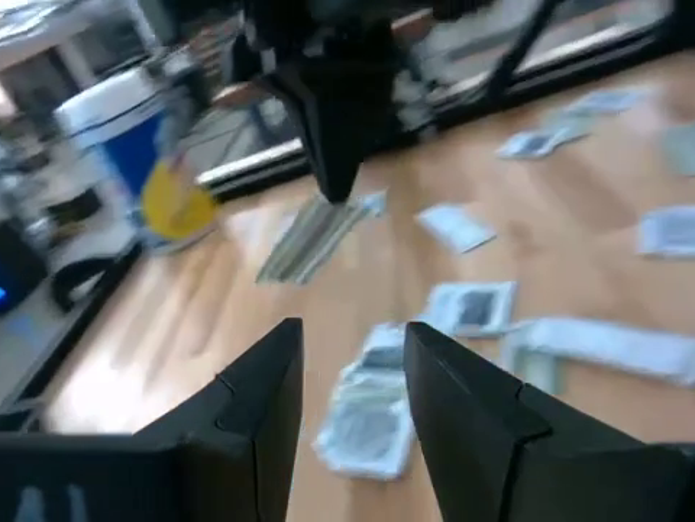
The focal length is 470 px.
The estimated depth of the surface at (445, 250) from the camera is 0.42 meters.
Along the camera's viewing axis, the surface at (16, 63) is 4.14 meters out.
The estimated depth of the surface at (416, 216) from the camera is 0.48 meters.
